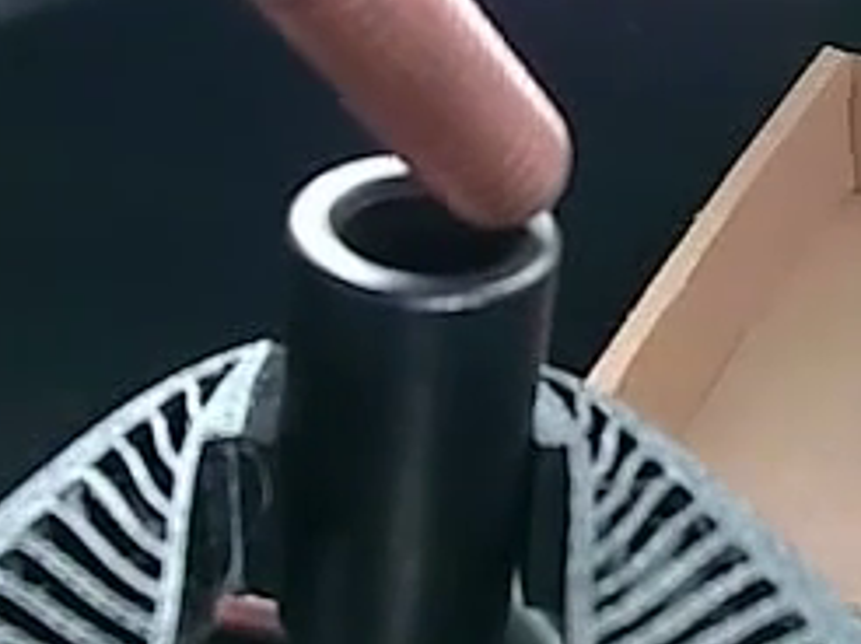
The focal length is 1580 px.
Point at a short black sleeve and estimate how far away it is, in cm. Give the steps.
Location: (421, 449)
Endpoints: (280, 415), (533, 448)
Span in pixels = √((533 - 280)² + (448 - 415)²) = 255 px
Real span ≈ 2.0 cm
Depth = focal length · real span / span in pixels = 1580 · 2.0 / 255 = 12.4 cm
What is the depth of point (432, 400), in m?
0.115
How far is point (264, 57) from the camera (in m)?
0.479
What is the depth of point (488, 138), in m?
0.111
